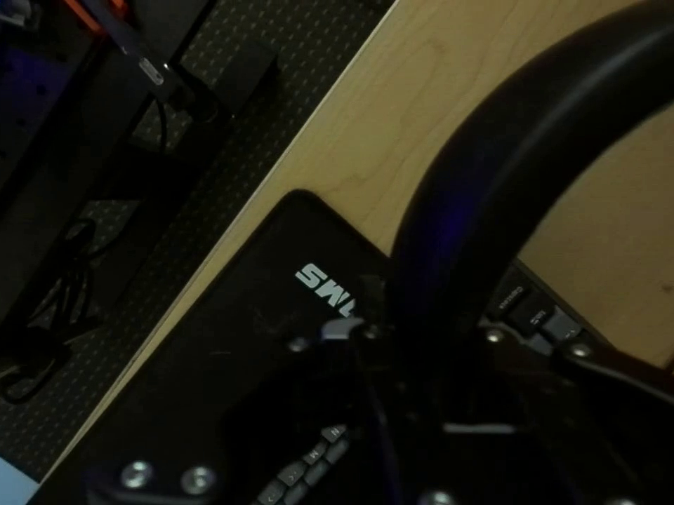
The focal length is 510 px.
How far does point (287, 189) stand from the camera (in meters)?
0.33

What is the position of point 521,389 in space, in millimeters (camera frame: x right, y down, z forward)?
(35, 26, 99)

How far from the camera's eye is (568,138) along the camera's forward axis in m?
0.10

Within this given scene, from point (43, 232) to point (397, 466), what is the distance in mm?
357

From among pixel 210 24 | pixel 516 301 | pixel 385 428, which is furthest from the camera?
pixel 210 24

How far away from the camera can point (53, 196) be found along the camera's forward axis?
0.35m

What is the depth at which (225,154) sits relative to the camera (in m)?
1.10

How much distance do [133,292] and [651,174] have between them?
103.1cm

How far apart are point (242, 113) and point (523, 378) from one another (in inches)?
41.81

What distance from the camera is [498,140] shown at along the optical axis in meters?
0.11

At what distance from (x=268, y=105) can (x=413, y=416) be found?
1066mm

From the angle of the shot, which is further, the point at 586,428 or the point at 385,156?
the point at 385,156

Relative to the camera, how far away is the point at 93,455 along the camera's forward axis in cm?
34.1

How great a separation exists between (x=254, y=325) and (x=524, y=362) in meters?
0.24

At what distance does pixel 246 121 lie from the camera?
109.1cm

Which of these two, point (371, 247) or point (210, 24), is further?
point (210, 24)

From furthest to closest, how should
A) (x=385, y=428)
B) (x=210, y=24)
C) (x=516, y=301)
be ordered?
(x=210, y=24)
(x=516, y=301)
(x=385, y=428)

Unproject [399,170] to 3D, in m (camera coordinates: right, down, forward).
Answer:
(0.040, -0.053, 0.337)

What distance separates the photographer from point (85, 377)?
1153 mm

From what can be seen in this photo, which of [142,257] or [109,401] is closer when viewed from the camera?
[109,401]

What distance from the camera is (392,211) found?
33.9cm

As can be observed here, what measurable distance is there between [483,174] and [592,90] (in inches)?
0.98

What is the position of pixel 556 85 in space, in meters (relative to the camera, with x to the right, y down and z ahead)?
(0.044, -0.034, 0.106)
